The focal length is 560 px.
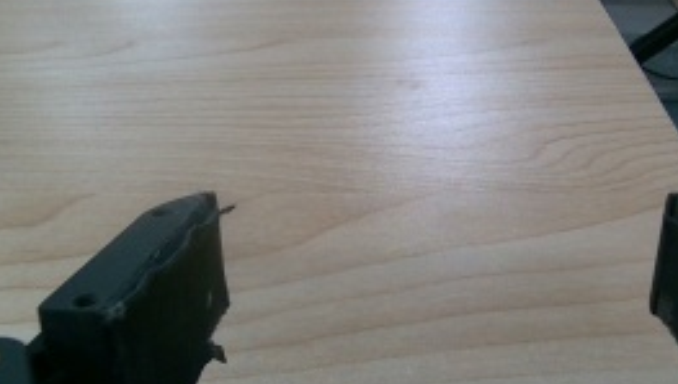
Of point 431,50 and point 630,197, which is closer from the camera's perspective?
point 630,197

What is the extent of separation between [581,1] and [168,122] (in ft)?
0.647

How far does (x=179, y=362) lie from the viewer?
8.1 cm

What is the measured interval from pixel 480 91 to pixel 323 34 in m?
0.078

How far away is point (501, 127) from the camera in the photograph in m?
0.194

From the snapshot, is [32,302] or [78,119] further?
[78,119]

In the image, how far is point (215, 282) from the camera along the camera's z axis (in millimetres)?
95

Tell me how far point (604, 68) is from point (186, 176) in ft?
0.544

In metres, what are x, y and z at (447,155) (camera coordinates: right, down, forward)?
(0.036, -0.012, 0.185)

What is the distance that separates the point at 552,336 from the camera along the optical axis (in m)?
0.134

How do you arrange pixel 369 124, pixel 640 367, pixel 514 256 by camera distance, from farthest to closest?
pixel 369 124 → pixel 514 256 → pixel 640 367

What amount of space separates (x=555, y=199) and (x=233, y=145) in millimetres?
108

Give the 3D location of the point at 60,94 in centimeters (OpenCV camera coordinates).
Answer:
(-10.6, -3.8, 22.6)

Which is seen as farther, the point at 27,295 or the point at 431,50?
the point at 431,50

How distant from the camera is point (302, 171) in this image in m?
0.184

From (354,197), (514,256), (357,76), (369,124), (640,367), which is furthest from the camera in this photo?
(357,76)

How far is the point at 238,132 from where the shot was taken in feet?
0.660

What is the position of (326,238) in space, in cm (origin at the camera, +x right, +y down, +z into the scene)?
(-0.3, 1.3, 16.2)

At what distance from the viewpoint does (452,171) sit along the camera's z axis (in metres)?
0.179

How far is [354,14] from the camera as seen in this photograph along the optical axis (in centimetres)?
26.3

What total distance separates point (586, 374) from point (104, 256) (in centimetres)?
10.6

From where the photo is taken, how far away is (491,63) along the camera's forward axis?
22.6cm

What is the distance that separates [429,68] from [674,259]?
0.155 metres
